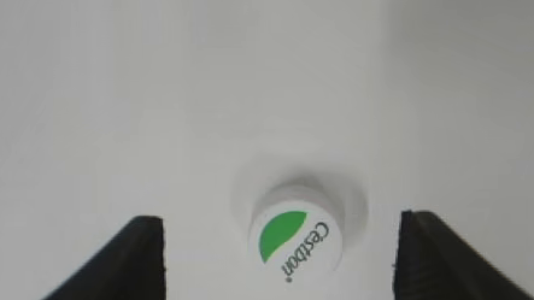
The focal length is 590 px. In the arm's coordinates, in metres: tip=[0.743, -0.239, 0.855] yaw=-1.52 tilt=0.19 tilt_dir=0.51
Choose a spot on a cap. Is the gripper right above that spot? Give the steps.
Cap: pixel (295, 239)
Going straight down, the gripper lands at: (300, 134)
Error right in the image ≈ -0.001 m
Error up in the image ≈ -0.031 m
Image right, in the arm's axes = (cos(yaw), sin(yaw)) = (cos(-1.52), sin(-1.52)) = (0.051, -0.999)
Image up, in the arm's axes = (-sin(yaw), cos(yaw)) = (0.999, 0.051)
Move = error right * image right + error up * image up = -0.001 * (0.051, -0.999) + (-0.031) * (0.999, 0.051) = (-0.031, -0.001) m
New position = tip + move = (0.743, -0.239) + (-0.031, -0.001) = (0.712, -0.240) m
Distance to move = sqrt((-0.031)^2 + (-0.001)^2) = 0.031 m
Lined up (within 0.02 m)? 0.031 >= 0.02, so no
